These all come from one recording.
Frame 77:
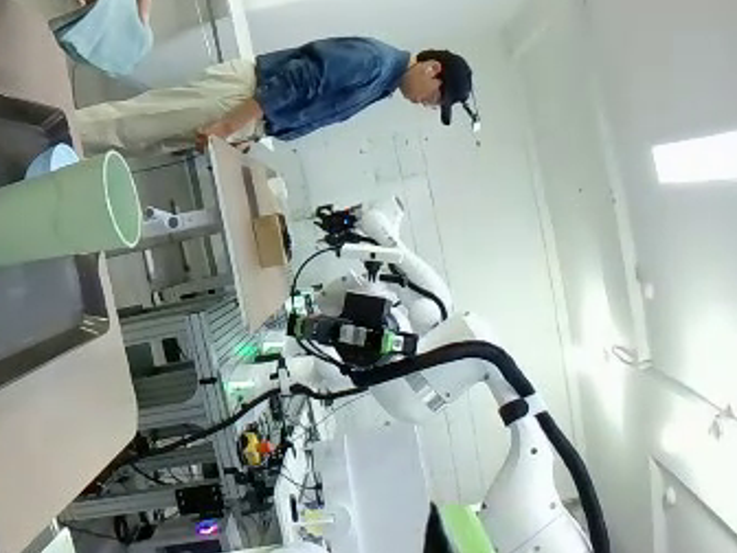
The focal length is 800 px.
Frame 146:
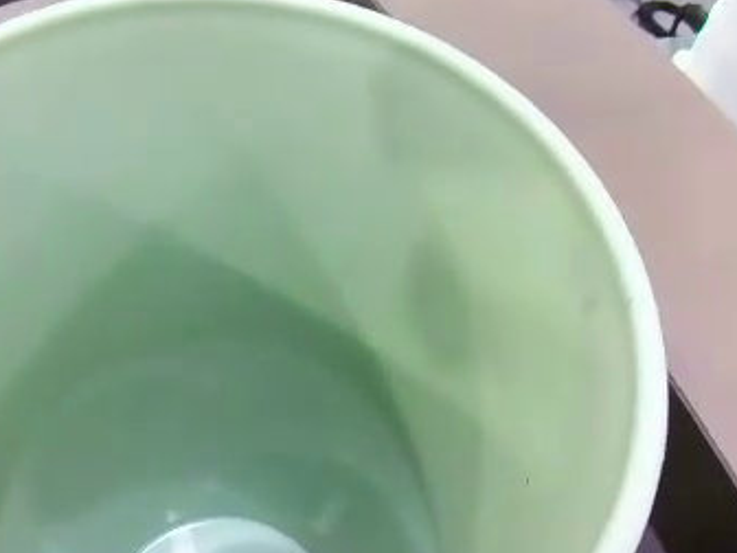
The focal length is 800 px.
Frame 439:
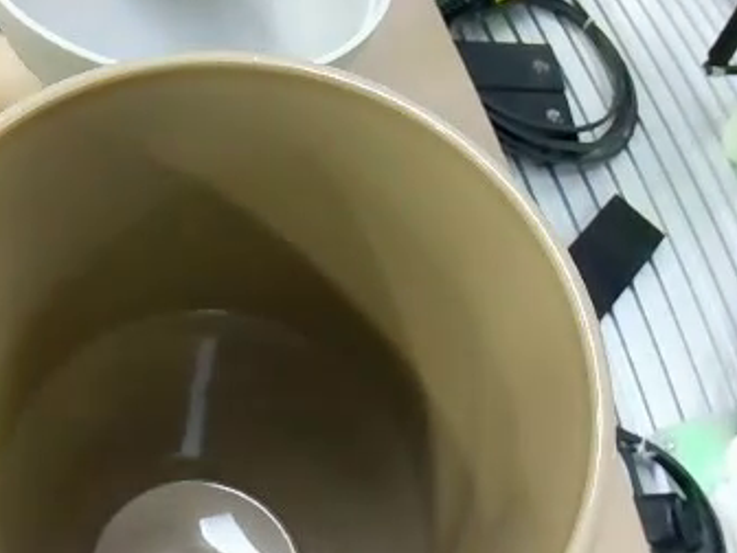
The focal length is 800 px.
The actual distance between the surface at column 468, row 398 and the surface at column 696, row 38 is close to 0.85 m.
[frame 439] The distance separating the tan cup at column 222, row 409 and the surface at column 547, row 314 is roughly 0.08 m.
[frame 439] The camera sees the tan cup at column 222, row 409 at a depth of 0.16 m.
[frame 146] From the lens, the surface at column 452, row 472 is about 0.13 m away.
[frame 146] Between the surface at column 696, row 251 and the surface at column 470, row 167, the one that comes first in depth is the surface at column 470, row 167.
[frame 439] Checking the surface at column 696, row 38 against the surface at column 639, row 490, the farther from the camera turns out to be the surface at column 696, row 38.
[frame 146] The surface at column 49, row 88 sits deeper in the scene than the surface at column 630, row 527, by 0.03 m.
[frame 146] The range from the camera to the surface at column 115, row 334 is 0.13 m.
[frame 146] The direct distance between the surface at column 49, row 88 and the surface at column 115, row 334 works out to 0.05 m.
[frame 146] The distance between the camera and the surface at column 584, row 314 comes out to 0.10 m.
